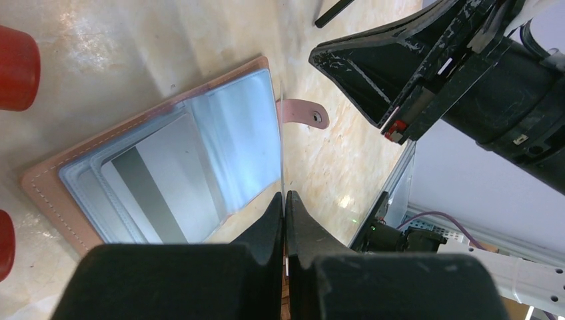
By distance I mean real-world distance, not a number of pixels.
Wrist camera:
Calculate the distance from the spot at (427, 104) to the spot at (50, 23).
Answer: 18.8 centimetres
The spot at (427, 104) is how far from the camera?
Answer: 17.2 centimetres
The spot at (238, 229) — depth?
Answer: 24.6 centimetres
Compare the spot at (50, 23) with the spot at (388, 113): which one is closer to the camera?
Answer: the spot at (50, 23)
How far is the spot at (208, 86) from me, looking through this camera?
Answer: 17.7 centimetres
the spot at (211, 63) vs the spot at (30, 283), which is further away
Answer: the spot at (211, 63)
